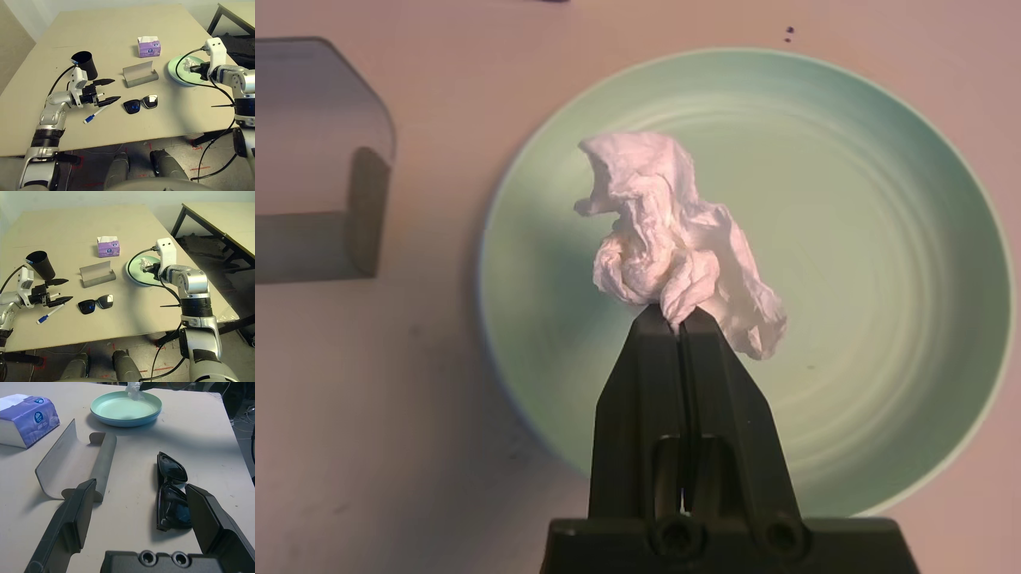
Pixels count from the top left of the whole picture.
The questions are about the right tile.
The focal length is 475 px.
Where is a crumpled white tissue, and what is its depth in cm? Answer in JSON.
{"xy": [668, 246], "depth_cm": 12.0}
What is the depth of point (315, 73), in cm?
20.3
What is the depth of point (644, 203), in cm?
11.6
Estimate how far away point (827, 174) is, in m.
0.215
